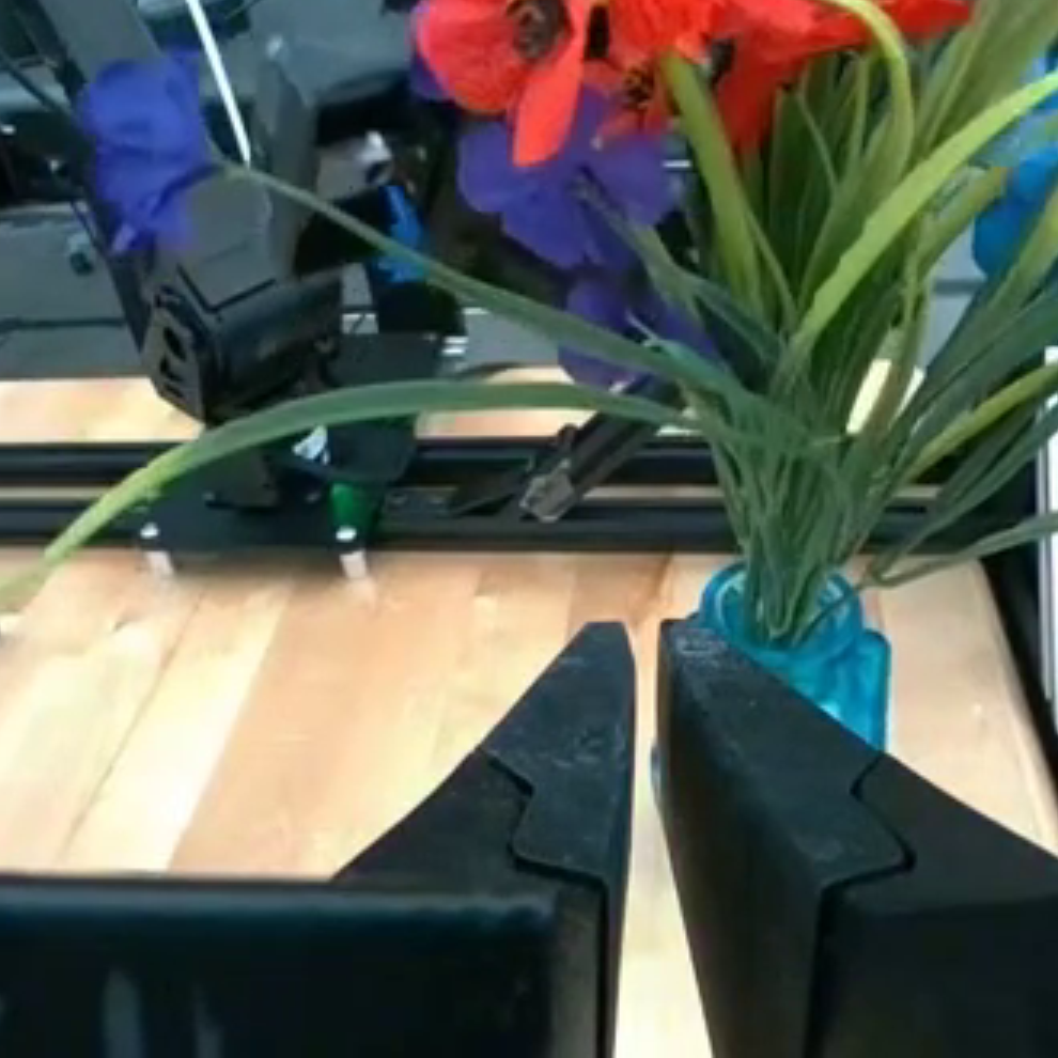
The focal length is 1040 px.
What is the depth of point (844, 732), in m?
0.077
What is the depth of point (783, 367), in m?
0.150
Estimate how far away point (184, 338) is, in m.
0.458
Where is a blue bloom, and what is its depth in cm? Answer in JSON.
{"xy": [139, 100], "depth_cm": 44.5}
